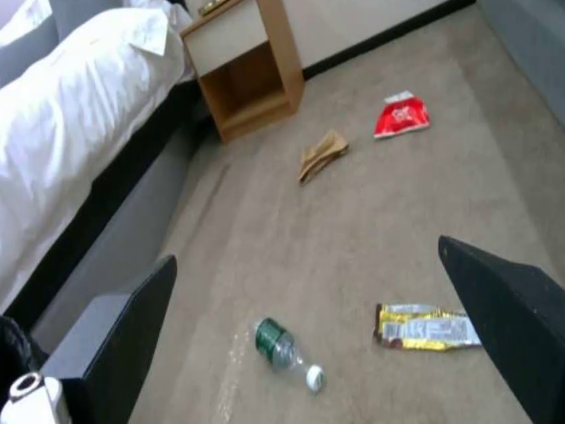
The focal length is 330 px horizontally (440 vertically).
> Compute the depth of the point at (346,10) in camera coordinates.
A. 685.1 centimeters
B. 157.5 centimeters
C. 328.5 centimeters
B
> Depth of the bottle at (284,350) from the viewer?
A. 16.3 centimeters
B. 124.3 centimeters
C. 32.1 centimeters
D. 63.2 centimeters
D
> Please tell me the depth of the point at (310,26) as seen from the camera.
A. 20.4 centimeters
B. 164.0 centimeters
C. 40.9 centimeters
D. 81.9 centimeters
B
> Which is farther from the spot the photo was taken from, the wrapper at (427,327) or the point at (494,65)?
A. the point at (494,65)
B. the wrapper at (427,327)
A
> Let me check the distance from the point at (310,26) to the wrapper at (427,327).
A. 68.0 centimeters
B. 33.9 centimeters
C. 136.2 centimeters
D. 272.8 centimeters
C
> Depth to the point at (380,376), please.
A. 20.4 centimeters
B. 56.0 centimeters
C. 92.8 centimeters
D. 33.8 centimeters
B
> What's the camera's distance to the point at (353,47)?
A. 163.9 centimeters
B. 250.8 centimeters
A
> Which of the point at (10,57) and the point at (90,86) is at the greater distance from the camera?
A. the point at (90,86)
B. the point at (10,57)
B
